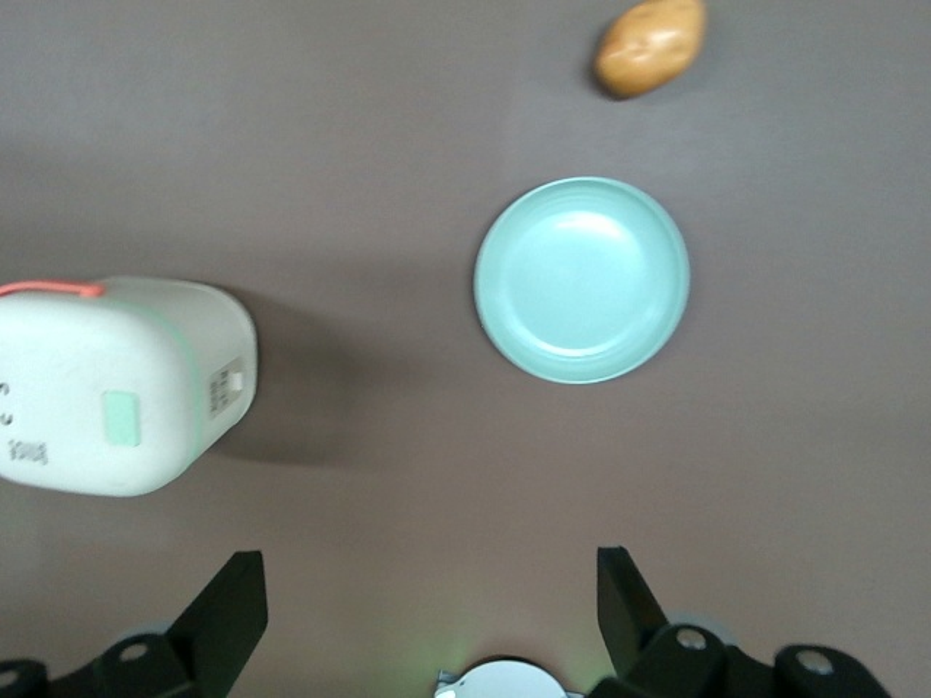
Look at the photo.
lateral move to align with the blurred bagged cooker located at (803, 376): not found
